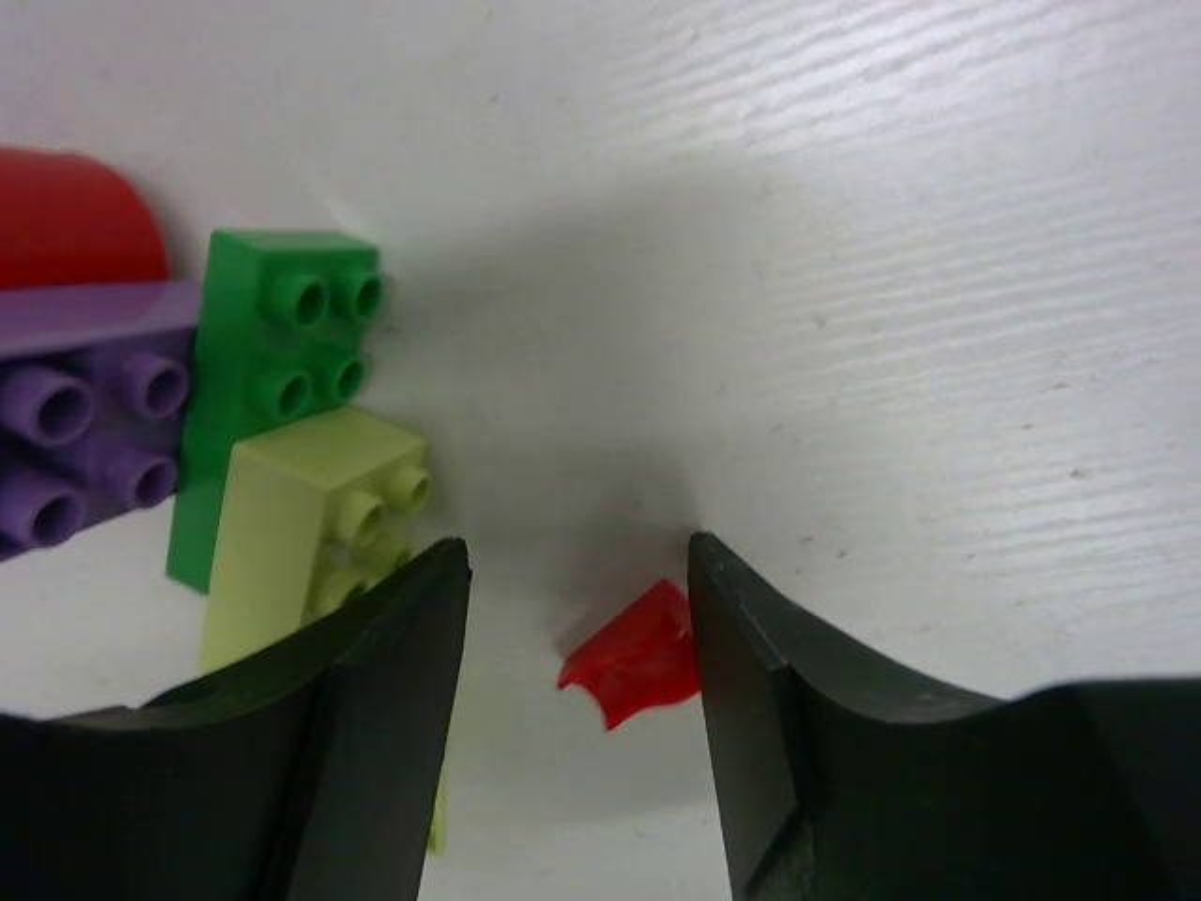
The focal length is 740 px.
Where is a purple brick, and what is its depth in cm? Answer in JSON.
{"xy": [94, 355], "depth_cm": 10.0}
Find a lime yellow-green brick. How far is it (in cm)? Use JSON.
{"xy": [323, 487], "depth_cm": 11.8}
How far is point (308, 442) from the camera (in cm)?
12.7
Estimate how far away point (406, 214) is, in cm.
13.7
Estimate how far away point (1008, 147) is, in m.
0.122
